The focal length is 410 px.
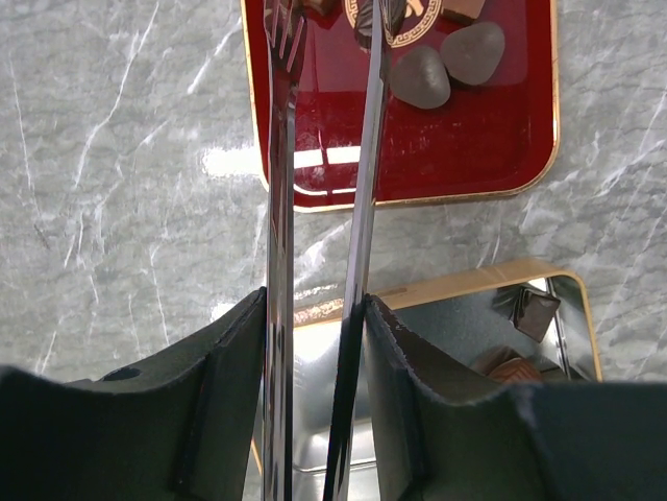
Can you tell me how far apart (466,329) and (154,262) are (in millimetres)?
210

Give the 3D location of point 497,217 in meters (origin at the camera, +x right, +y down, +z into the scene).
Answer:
(0.101, -0.022, 0.247)

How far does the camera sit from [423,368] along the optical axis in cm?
8.1

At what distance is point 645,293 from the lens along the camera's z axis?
0.243m

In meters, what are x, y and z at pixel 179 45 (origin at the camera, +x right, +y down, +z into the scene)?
(-0.096, -0.131, 0.255)

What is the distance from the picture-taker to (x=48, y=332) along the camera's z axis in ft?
0.962

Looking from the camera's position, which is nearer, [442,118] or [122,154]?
[442,118]

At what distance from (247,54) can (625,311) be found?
272mm

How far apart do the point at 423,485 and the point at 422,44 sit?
0.237 m

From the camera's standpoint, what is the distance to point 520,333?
251 mm

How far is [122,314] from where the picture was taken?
285 millimetres

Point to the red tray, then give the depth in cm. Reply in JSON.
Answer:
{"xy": [417, 157], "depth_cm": 24.5}

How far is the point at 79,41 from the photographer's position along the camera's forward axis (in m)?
0.262

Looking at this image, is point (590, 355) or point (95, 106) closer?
point (590, 355)

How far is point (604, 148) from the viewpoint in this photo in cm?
23.5

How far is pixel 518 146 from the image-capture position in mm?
237

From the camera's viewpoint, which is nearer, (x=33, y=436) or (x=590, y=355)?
(x=33, y=436)

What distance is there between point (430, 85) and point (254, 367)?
0.175 m
